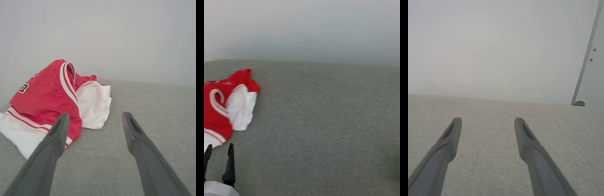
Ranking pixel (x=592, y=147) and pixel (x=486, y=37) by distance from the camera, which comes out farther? pixel (x=486, y=37)
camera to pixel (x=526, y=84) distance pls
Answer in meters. 0.584 m
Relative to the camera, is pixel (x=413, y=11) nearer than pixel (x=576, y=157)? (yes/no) no
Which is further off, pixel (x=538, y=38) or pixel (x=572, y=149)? pixel (x=538, y=38)
